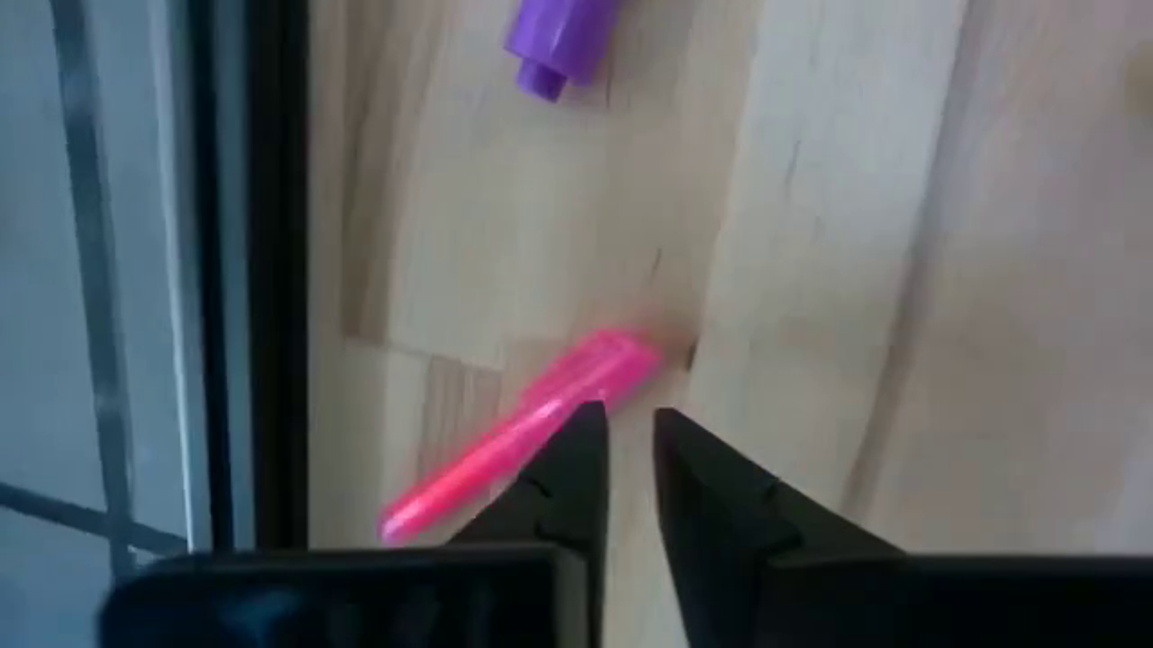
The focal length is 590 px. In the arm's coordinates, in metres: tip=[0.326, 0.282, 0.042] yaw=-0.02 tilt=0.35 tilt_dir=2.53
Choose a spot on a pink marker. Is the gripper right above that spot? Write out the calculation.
Pink marker: at (523, 429)
Going straight down, the gripper lands at: (657, 397)
Offset right in the picture ≈ -0.028 m
Offset up in the picture ≈ -0.007 m
Picture right, in the arm's axes = (cos(yaw), sin(yaw)) = (cos(-0.02), sin(-0.02)) = (1.000, -0.020)
Picture up, in the arm's axes = (-sin(yaw), cos(yaw)) = (0.020, 1.000)
Move = offset right × picture right + offset up × picture up = -0.028 × (1.000, -0.020) + (-0.007) × (0.020, 1.000) = (-0.028, -0.006) m
Target = tip + move = (0.326, 0.282) + (-0.028, -0.006) = (0.298, 0.276) m
Distance to move = √((-0.028)² + (-0.006)²) = 0.029 m
Lined up (within 0.02 m)? 0.029 ≥ 0.02, so no
